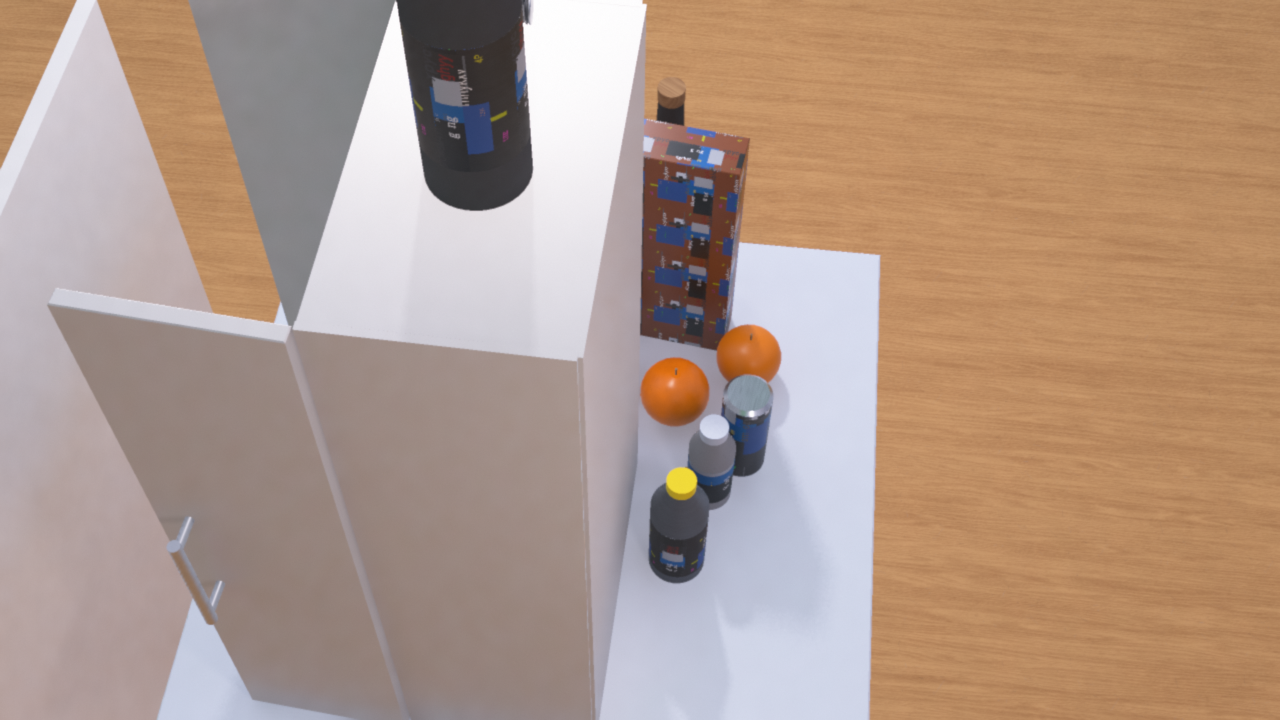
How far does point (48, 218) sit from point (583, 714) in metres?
0.765

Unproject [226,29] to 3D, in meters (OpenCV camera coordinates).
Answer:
(-0.322, -0.257, 1.195)

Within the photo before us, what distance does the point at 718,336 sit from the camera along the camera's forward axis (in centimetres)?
178.0

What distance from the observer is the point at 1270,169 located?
285.4 centimetres

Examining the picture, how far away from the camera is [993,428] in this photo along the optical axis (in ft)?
8.296

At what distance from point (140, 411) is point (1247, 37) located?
2593 mm

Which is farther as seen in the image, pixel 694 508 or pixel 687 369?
pixel 687 369

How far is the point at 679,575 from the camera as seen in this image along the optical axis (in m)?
1.620

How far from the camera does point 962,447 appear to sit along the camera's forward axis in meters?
2.507

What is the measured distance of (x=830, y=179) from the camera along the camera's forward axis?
282.8cm

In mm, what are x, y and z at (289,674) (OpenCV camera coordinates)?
(-336, 302, 1474)

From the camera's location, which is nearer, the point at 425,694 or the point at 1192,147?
the point at 425,694

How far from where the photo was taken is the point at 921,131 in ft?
9.508

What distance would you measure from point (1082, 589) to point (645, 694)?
3.439ft

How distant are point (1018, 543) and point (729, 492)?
893mm

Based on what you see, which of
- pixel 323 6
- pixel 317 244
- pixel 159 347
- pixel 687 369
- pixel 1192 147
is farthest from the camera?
pixel 1192 147

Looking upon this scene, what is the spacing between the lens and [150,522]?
2003 mm

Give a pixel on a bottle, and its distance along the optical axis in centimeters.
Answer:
(678, 527), 153.6 centimeters
